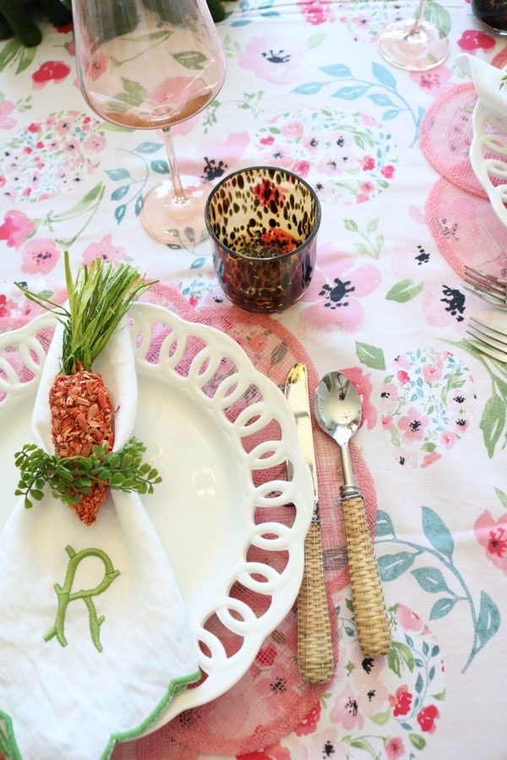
**Question:** What distance is the decorative carrot ornament near [86, 399] from the camera at?
a) 43.1 cm b) 70.2 cm
**Answer:** b)

**Question:** Estimate how far from the lens the spoon near [352, 502] is.
a) 71.7 cm b) 130.0 cm c) 426.8 cm d) 235.5 cm
**Answer:** a)

**Question:** Can you tell how far the butter knife near [313, 553] is from the camera?
a) 139.3 cm b) 49.2 cm c) 69.6 cm d) 98.5 cm
**Answer:** c)

**Question:** How far off is point [198, 651] from the spoon near [352, 502]?
a) 15.0 cm b) 30.4 cm
**Answer:** a)

**Question:** Farther one, the green succulent sprig near [82, 473] or point [504, 42]?
a) the green succulent sprig near [82, 473] b) point [504, 42]
**Answer:** b)

